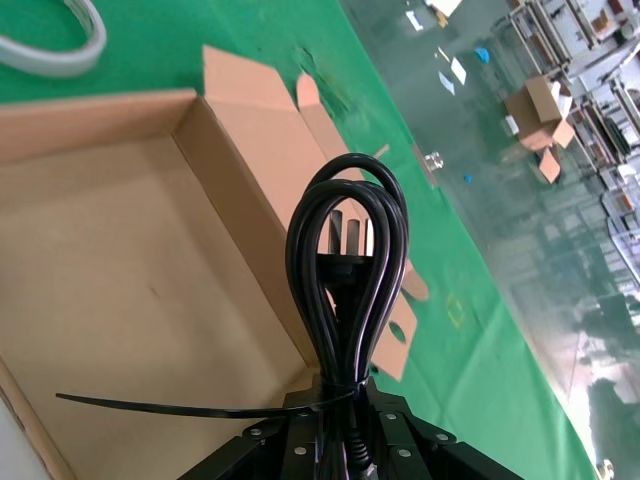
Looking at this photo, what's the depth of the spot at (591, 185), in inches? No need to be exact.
That's 222 inches.
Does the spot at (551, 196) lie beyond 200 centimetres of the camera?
Yep.
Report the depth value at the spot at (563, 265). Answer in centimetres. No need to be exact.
368 centimetres or so.
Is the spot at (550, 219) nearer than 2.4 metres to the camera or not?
Nope.
